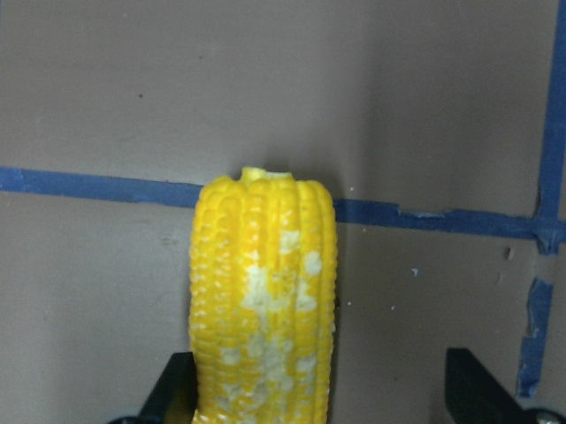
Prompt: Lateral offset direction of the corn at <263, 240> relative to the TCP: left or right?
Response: left

